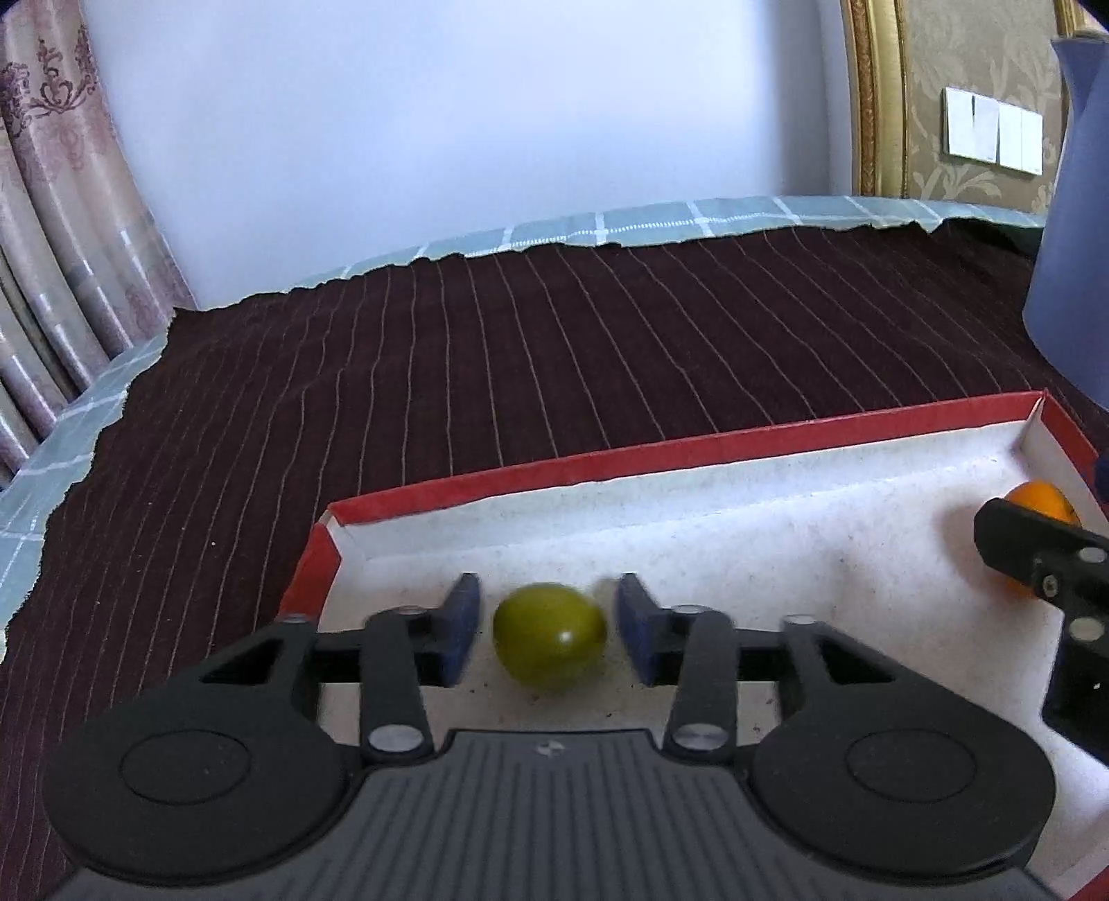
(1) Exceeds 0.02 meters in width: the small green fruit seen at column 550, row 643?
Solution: yes
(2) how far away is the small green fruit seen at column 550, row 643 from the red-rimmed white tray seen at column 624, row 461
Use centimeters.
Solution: 6.9 centimeters
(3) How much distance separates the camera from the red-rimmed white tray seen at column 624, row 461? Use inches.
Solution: 7.0 inches
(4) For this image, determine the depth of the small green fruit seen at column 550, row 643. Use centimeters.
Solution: 13.7 centimeters
